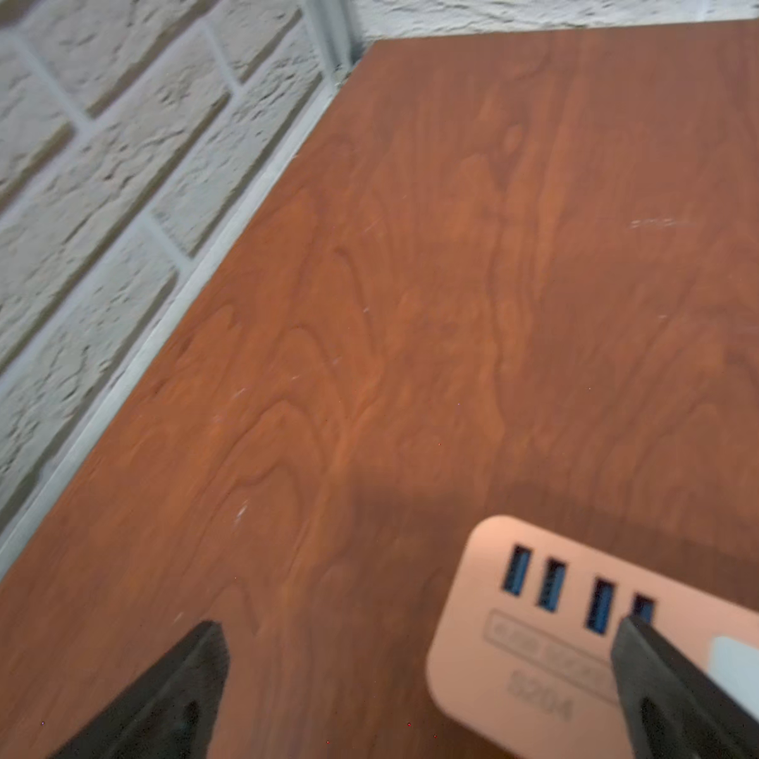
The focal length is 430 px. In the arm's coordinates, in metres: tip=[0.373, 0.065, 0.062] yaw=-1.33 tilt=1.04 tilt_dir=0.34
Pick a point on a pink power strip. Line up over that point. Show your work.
Pink power strip: pixel (548, 656)
Spot straight below the gripper: (439, 637)
Offset right in the picture: about 0.027 m
Offset up in the picture: about -0.004 m
Picture right, in the arm's axes = (cos(yaw), sin(yaw)) = (cos(-1.33), sin(-1.33)) = (0.238, -0.971)
Picture up, in the arm's axes = (-sin(yaw), cos(yaw)) = (0.971, 0.238)
Move = offset right * picture right + offset up * picture up = 0.027 * (0.238, -0.971) + (-0.004) * (0.971, 0.238) = (0.003, -0.027) m
New position = tip + move = (0.373, 0.065) + (0.003, -0.027) = (0.376, 0.038) m
Distance to move = sqrt(0.003^2 + (-0.027)^2) = 0.027 m
Lined up before moving (within 0.02 m)? 0.027 >= 0.02, so no
